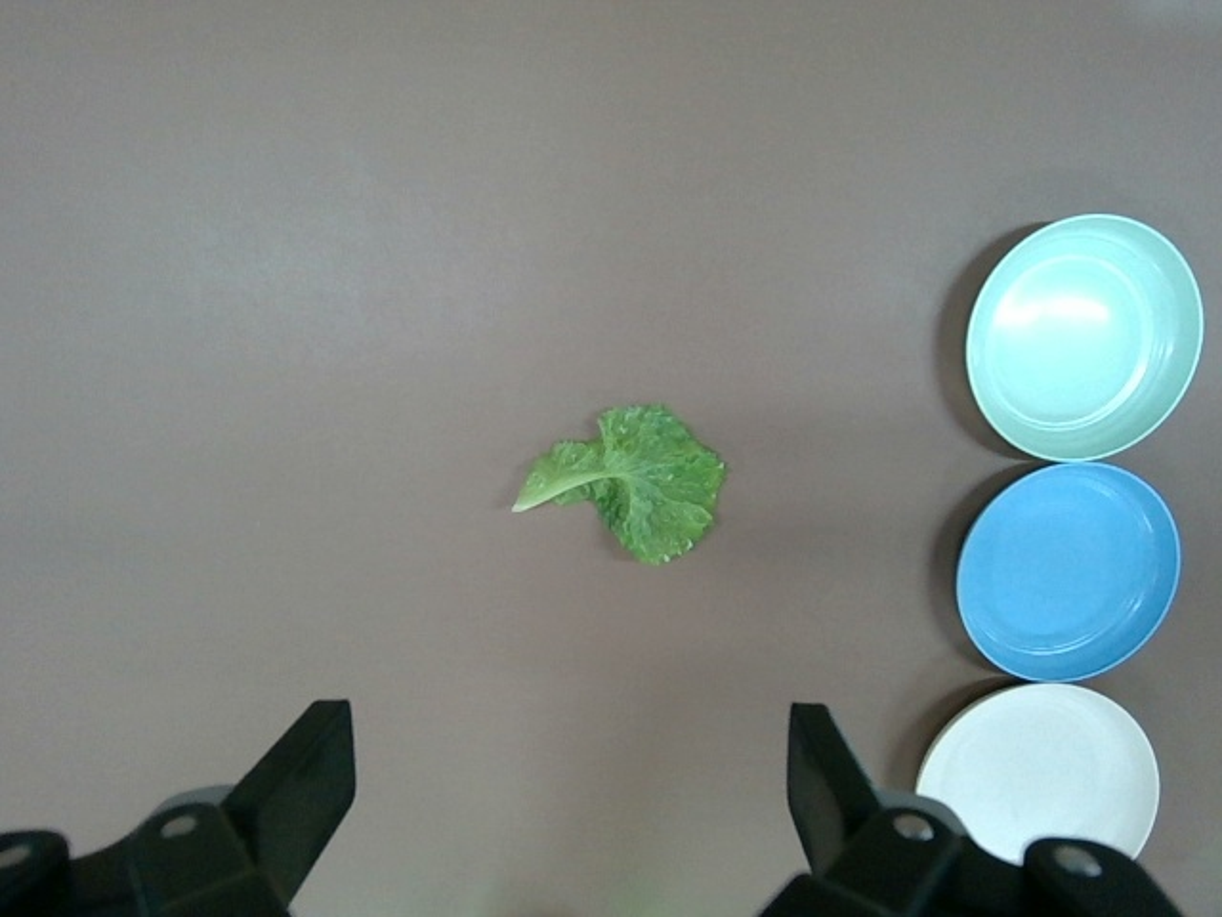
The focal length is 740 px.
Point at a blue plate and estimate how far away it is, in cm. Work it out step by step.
Pixel: (1072, 558)
Edge pixels: (959, 572), (1179, 572)
Span in pixels = 1179 - 959 = 220 px
Physical span ≈ 19.5 cm
Depth = focal length * physical span / span in pixels = 740 * 19.5 / 220 = 65.6 cm
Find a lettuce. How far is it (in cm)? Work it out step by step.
Pixel: (646, 472)
Edge pixels: (556, 445), (712, 507)
Span in pixels = sqrt((712 - 556)^2 + (507 - 445)^2) = 168 px
Physical span ≈ 14.0 cm
Depth = focal length * physical span / span in pixels = 740 * 14.0 / 168 = 61.7 cm
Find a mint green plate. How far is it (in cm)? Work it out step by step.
Pixel: (1089, 323)
Edge pixels: (1084, 216), (1084, 459)
Span in pixels = 459 - 216 = 243 px
Physical span ≈ 19.6 cm
Depth = focal length * physical span / span in pixels = 740 * 19.6 / 243 = 59.7 cm
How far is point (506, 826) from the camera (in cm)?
67.2
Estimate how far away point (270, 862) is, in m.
0.118
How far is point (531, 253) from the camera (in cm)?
58.6
